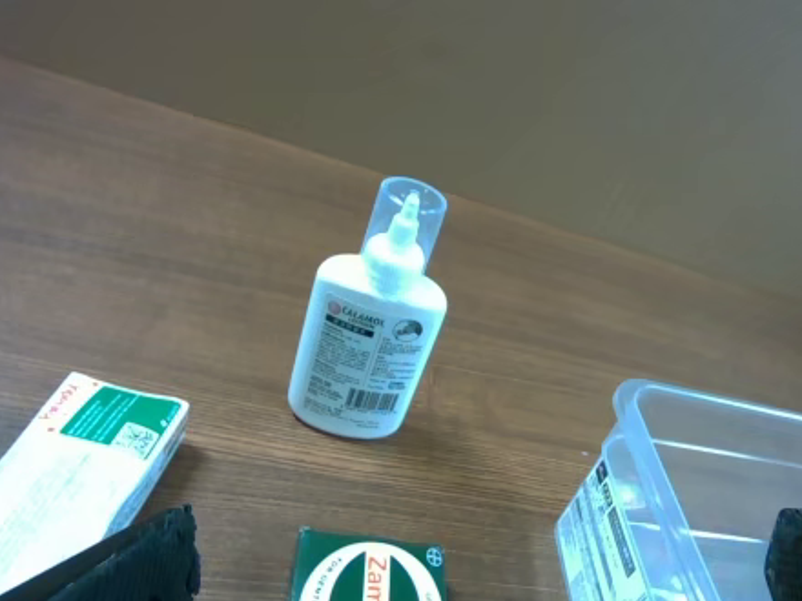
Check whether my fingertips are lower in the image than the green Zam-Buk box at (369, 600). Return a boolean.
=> False
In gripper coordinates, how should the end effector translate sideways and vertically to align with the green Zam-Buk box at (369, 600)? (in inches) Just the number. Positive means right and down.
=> (-1.7, 4.6)
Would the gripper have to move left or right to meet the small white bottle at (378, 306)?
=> left
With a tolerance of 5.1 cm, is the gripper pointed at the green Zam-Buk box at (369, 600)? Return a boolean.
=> False
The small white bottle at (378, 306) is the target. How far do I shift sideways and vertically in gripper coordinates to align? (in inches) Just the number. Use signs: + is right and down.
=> (-1.9, 1.4)
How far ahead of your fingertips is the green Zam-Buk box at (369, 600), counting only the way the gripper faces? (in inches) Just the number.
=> 3.3
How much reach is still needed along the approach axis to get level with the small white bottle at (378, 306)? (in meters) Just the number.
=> 0.170
